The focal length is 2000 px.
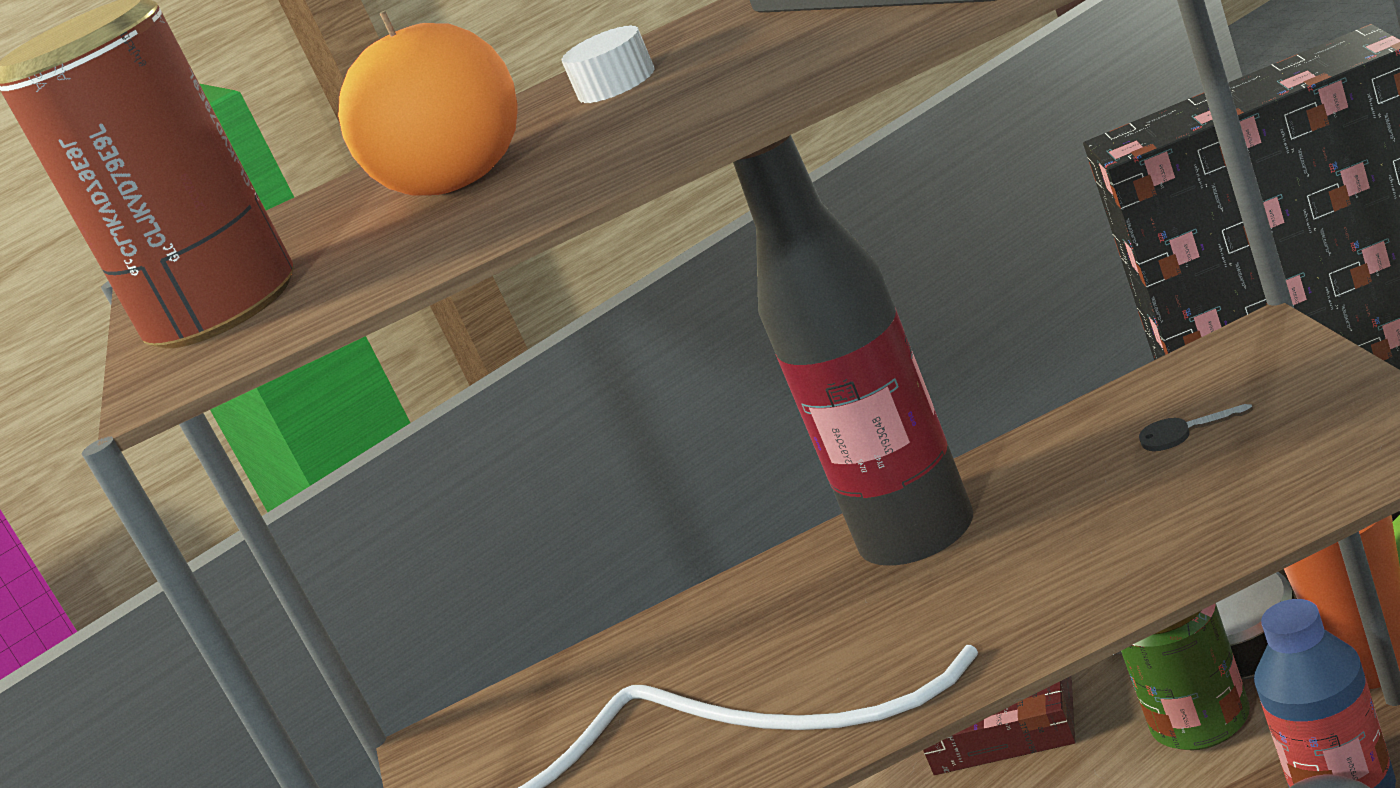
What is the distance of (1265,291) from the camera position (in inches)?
40.99

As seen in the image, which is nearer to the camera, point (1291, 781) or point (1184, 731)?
point (1291, 781)

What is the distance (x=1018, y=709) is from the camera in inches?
48.97

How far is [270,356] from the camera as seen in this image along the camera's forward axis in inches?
28.48

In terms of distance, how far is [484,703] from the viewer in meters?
0.999

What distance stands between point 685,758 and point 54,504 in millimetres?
2764

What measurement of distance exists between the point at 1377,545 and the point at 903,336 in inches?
14.46

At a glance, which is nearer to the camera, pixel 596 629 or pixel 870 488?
pixel 870 488

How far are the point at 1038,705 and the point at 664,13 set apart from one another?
2.689 metres

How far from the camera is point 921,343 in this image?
1.664m

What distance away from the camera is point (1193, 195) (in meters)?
1.201

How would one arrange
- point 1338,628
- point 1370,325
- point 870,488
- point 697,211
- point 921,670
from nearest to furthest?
point 921,670 → point 870,488 → point 1338,628 → point 1370,325 → point 697,211

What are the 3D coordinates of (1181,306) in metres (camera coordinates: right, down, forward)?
(0.296, -0.054, 1.230)

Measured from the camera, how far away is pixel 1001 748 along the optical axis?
1.248 metres

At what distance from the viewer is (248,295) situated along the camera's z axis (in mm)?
766

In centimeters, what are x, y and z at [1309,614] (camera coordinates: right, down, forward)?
(32.2, 11.6, 105.6)

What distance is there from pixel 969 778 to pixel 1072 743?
6.8 cm
